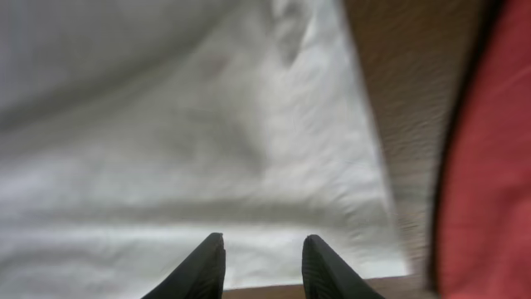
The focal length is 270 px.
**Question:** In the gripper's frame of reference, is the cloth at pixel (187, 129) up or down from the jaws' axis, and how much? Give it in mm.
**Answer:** Up 25 mm

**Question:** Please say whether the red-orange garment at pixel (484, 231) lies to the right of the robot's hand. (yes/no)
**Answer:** Yes

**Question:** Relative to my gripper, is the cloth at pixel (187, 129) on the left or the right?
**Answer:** Left

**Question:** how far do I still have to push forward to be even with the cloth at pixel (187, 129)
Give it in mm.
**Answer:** About 50 mm

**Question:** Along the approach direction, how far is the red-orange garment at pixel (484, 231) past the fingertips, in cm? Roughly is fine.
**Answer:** About 2 cm

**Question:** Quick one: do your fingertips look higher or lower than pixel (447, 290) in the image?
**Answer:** Higher

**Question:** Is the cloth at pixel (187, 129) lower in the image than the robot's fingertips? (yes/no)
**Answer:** No

